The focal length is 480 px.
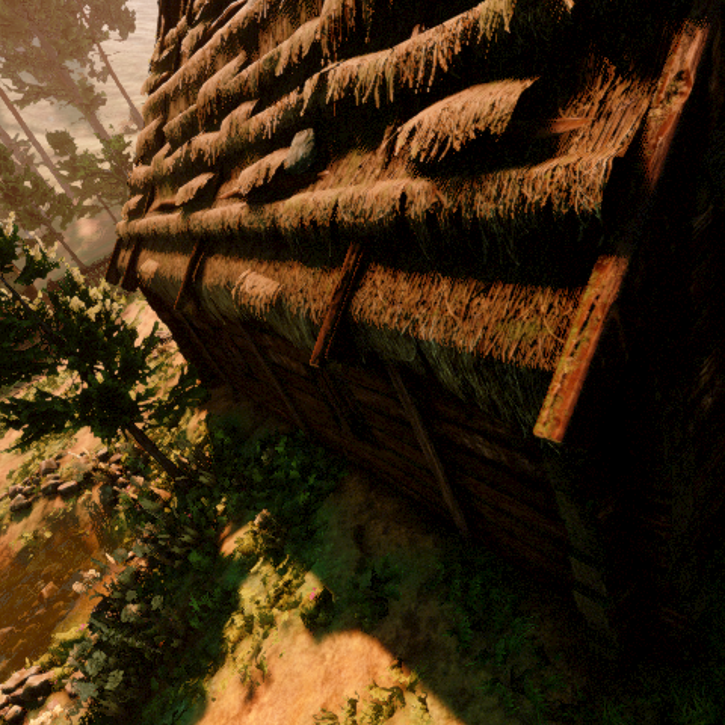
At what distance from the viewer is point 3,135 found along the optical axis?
187 feet

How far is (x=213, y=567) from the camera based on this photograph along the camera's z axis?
26.8 ft

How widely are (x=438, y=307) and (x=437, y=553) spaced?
12.9 ft

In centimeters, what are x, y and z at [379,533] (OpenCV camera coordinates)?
(25, 237, 648)

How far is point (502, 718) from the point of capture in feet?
13.2

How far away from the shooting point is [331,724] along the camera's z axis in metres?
4.57

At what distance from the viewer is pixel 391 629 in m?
5.24

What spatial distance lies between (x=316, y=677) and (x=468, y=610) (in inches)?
73.1

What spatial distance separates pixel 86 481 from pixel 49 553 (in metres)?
1.96

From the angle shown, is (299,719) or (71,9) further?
(71,9)

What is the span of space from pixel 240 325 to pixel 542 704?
621 centimetres

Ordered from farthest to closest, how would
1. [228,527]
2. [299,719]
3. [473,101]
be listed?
1. [228,527]
2. [299,719]
3. [473,101]

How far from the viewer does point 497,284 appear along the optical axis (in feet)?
9.04

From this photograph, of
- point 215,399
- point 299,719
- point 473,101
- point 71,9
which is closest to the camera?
point 473,101

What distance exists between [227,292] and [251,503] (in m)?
4.46

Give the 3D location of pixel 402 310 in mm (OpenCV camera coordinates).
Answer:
(283, -344, 3321)

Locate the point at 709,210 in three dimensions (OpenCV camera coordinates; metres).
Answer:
(1.85, -0.80, 2.54)

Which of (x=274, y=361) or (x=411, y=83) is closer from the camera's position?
(x=411, y=83)

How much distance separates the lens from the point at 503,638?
15.4 feet

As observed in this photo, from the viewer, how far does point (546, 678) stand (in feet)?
13.8

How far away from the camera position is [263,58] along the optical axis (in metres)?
5.94

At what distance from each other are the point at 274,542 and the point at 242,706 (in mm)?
2169

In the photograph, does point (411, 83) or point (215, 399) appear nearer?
point (411, 83)
